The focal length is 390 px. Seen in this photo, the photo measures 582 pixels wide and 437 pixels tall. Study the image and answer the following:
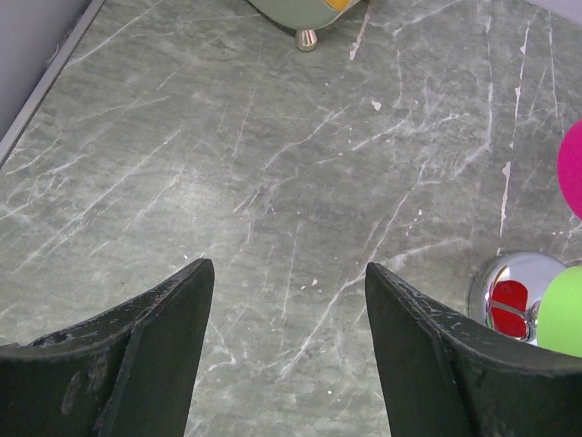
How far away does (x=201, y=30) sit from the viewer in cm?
43.6

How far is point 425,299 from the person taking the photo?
10.6 centimetres

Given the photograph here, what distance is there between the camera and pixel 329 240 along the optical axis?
39.8cm

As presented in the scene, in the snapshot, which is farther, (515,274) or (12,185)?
(515,274)

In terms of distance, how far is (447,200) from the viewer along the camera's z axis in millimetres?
438

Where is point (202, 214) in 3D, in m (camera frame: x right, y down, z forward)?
(-0.086, -0.004, 0.379)

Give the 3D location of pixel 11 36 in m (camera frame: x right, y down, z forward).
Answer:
(-0.255, -0.166, 0.354)

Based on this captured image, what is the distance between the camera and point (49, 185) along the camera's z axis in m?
0.358

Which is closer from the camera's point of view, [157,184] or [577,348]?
[577,348]

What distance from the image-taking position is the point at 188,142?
0.397 metres

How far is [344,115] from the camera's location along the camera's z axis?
443 mm

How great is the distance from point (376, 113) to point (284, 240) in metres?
0.189

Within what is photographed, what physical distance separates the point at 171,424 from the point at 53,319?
284 mm

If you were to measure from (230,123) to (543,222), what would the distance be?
38.0 cm

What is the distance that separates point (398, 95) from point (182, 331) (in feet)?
1.403

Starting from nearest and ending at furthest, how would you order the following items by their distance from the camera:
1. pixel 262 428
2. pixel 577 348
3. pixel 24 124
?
pixel 577 348 < pixel 262 428 < pixel 24 124

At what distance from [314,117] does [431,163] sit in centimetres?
14.5

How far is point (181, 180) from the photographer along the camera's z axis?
1.260 ft

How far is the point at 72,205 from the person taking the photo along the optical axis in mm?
357

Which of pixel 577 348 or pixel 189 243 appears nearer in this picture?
pixel 577 348

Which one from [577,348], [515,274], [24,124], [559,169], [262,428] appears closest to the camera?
[577,348]

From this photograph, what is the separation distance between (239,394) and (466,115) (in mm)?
408

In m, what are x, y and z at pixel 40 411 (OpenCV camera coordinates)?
(-0.035, 0.027, 0.053)
